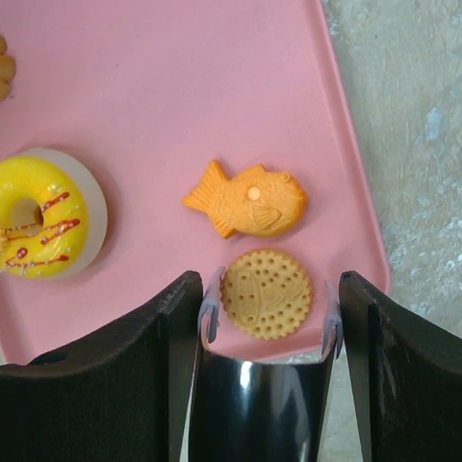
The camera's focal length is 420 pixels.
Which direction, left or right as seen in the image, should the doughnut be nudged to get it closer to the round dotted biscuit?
right

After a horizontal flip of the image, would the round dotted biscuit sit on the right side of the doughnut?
no

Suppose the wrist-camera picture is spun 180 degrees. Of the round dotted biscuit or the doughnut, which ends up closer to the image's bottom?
the doughnut

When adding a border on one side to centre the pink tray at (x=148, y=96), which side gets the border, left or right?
left

